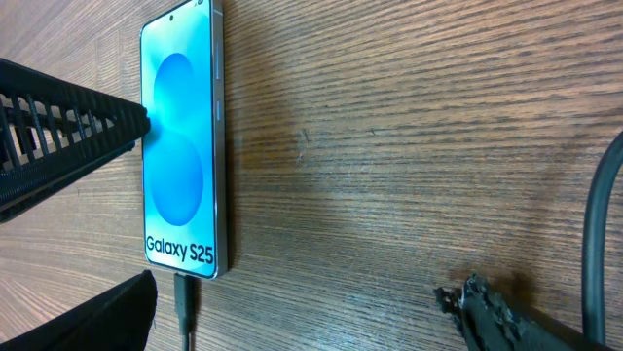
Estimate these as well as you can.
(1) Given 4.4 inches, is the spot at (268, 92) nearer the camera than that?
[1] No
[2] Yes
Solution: [1] No
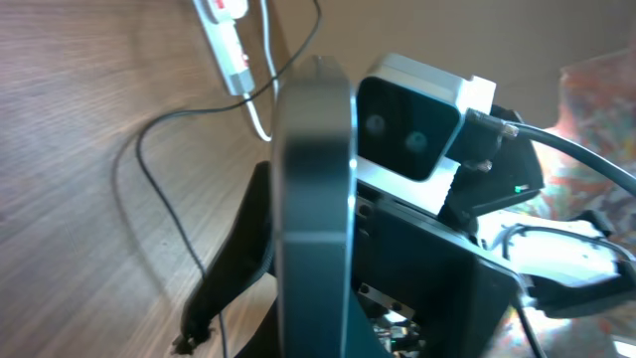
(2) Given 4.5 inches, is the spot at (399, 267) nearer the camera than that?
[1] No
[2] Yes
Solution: [1] No
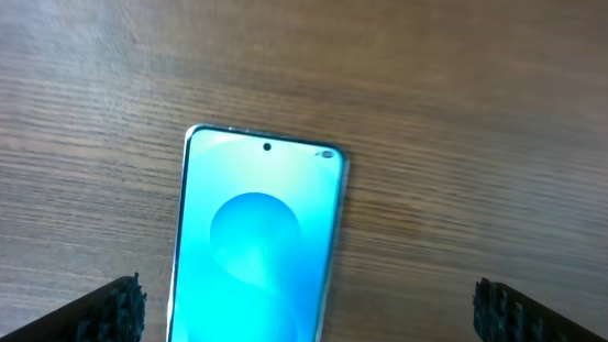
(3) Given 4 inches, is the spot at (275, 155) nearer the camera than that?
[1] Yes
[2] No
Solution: [2] No
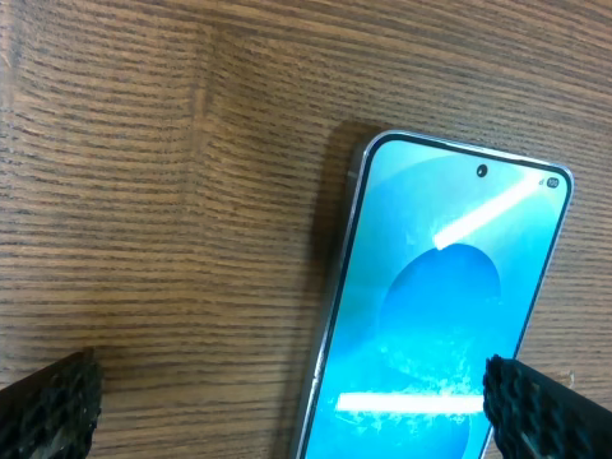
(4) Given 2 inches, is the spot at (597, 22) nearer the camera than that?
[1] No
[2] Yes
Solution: [1] No
